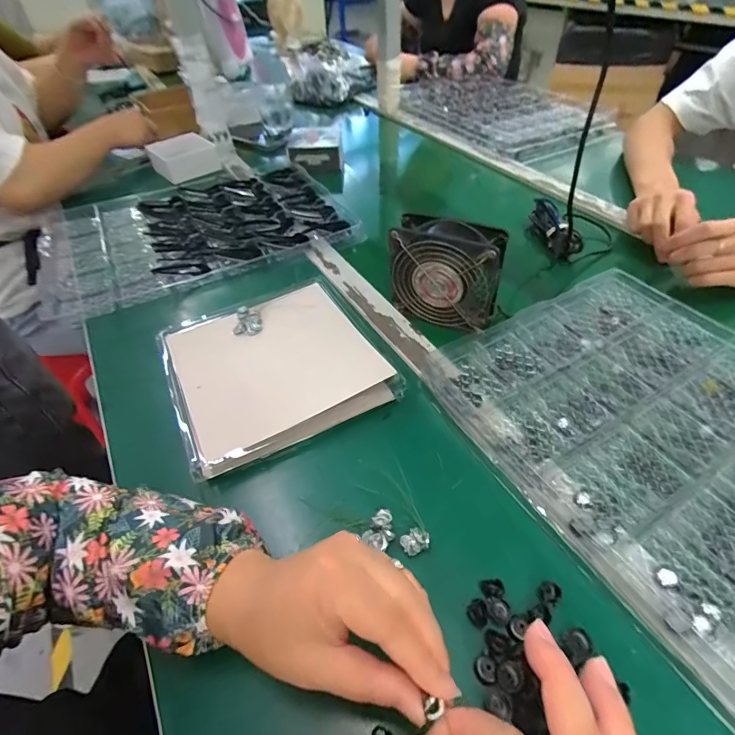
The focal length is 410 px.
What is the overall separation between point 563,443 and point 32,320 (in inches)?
39.97

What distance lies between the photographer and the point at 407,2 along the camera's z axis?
1.605m

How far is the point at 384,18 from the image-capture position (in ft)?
3.287

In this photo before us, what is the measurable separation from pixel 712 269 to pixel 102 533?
26.53 inches

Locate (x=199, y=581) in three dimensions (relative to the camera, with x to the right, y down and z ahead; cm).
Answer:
(-9.7, 12.3, 24.0)

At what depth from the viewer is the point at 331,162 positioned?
33.17 inches

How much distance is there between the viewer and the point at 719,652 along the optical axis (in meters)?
0.260

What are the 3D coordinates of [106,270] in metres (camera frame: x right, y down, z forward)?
(-0.383, -0.143, 0.610)

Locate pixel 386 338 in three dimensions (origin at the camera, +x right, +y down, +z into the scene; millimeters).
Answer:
(22, -34, 485)

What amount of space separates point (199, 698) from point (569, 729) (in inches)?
9.18

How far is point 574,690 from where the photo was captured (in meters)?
0.163

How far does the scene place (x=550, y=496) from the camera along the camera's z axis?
0.339 metres

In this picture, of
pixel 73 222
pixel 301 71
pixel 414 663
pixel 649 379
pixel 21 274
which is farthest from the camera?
pixel 301 71

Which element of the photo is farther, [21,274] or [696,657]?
[21,274]

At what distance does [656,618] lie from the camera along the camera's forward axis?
27.7 cm

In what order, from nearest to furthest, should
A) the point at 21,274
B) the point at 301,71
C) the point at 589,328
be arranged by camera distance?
the point at 589,328 → the point at 21,274 → the point at 301,71

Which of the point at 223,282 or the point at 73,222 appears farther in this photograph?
the point at 73,222

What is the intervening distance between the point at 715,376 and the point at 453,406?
10.61 inches

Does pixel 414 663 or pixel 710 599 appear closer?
pixel 414 663

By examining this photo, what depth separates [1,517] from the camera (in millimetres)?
244

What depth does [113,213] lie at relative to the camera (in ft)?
2.398

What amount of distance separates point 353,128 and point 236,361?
99.3cm

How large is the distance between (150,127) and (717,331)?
1.072 meters
